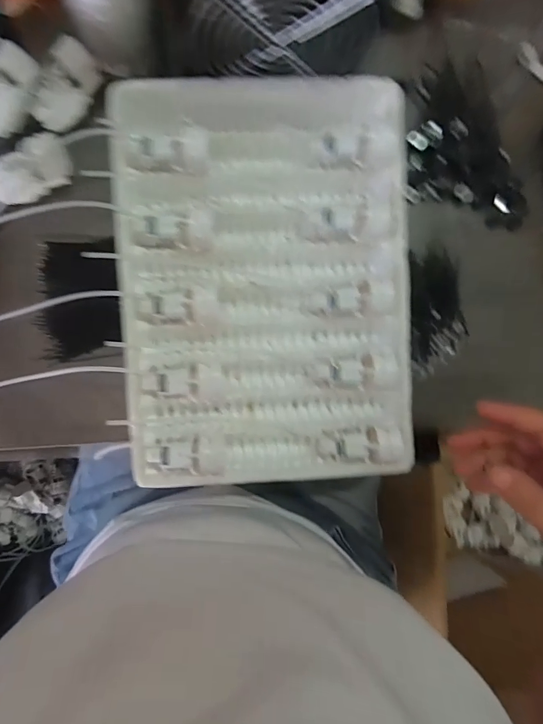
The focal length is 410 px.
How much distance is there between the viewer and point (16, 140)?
1.106ft

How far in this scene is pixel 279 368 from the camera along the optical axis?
15.45 inches

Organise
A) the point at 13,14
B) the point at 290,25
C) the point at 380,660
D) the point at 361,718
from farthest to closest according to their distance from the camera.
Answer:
the point at 13,14 → the point at 290,25 → the point at 380,660 → the point at 361,718

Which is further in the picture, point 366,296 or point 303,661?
point 366,296

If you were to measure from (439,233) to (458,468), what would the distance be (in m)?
0.22

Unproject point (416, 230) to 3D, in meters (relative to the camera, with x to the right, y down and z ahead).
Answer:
(0.140, -0.129, 0.414)

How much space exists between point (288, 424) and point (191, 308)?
0.457 ft

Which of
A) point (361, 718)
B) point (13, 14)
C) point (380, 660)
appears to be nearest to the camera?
point (361, 718)

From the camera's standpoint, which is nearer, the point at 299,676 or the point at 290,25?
the point at 299,676

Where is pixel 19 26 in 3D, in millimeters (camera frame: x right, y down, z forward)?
(-228, -303, 350)

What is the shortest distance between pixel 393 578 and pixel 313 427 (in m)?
0.27

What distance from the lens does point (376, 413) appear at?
1.343ft

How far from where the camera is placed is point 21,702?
0.17 m

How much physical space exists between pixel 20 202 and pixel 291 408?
1.013 feet

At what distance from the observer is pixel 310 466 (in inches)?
15.07

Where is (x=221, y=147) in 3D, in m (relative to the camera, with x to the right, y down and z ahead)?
(-0.043, -0.180, 0.341)

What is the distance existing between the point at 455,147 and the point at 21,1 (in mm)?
419

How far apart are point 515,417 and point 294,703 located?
0.23 m

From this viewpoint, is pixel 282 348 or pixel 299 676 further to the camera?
pixel 282 348

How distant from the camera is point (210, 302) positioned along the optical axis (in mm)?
342

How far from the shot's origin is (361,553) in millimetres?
482

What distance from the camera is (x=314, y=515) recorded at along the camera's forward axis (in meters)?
0.47

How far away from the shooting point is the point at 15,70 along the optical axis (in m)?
0.32
